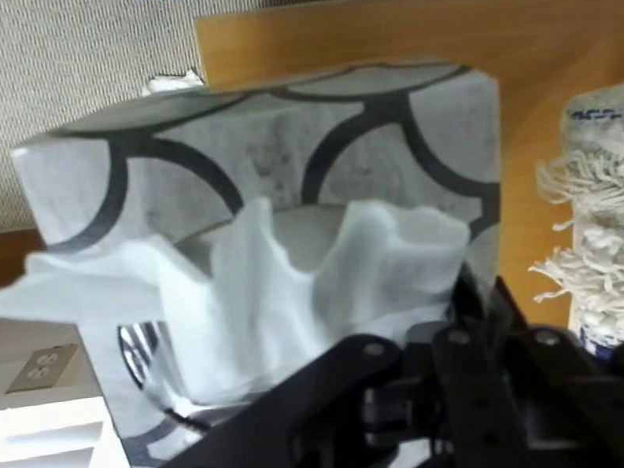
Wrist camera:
Now find how far the surface at (574, 85) is from the surface at (362, 53). Answer in millimetres.

123 millimetres.

From this vantage point, how far off is the surface at (79, 92), in millimetres?

1100 millimetres.

what depth is the surface at (518, 86) at
Answer in millimetres.

320 millimetres.

Depth estimate for the surface at (387, 461), please. Answer in millimetres.

122 millimetres.

the surface at (574, 85) or the surface at (177, 82) nearer to camera

The surface at (574, 85).

